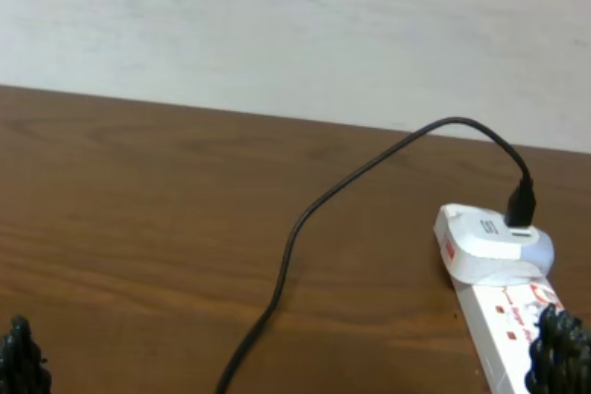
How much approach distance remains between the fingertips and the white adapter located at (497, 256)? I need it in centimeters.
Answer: 20.9
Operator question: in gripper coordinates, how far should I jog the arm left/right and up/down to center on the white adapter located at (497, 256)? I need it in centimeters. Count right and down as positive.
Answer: (+14.4, +10.3)
